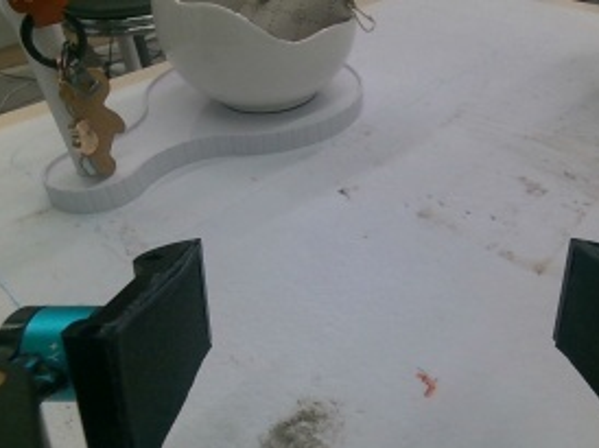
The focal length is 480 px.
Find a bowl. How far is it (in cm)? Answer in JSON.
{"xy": [259, 71], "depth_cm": 29.7}
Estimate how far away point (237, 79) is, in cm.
30.2
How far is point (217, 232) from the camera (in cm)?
26.1
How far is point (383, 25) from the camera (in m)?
0.543
